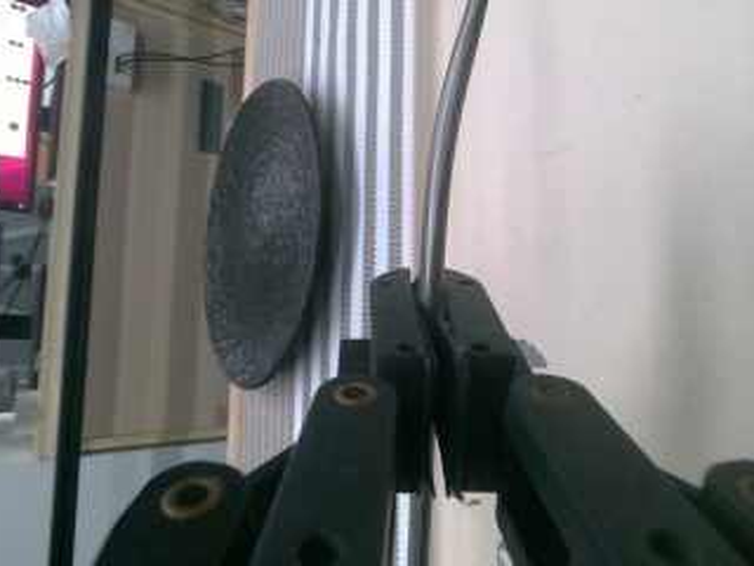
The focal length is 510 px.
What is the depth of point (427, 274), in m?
0.090
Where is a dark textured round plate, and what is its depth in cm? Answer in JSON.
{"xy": [265, 211], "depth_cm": 36.8}
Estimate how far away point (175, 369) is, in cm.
136.7
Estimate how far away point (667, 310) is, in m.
0.137
